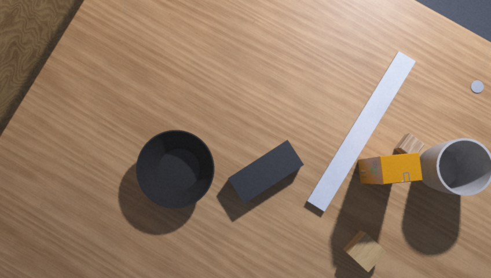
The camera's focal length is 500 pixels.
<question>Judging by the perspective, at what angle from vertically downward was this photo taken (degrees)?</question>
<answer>4 deg</answer>
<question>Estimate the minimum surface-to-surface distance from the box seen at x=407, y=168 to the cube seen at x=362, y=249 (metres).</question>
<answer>0.072 m</answer>
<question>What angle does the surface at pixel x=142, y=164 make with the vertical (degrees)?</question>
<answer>28 deg</answer>
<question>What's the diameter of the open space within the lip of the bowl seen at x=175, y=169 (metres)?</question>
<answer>0.112 m</answer>
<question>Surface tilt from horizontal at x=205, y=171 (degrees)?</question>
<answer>58 deg</answer>
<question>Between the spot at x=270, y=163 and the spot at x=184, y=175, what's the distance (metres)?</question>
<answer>0.136 m</answer>
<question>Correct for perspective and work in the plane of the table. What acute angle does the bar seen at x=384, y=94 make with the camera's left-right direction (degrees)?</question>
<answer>58 deg</answer>
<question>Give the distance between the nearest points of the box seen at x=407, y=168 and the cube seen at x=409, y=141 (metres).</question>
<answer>0.013 m</answer>
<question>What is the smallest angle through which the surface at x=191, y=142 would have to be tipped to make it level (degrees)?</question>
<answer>59 deg</answer>
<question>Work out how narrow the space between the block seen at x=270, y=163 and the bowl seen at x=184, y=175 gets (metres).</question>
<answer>0.024 m</answer>
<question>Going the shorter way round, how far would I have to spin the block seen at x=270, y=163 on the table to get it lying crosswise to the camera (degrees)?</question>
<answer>33 deg</answer>
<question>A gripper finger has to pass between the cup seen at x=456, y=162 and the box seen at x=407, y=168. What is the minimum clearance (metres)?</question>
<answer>0.032 m</answer>
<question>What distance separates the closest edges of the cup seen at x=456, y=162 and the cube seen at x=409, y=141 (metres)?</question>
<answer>0.008 m</answer>
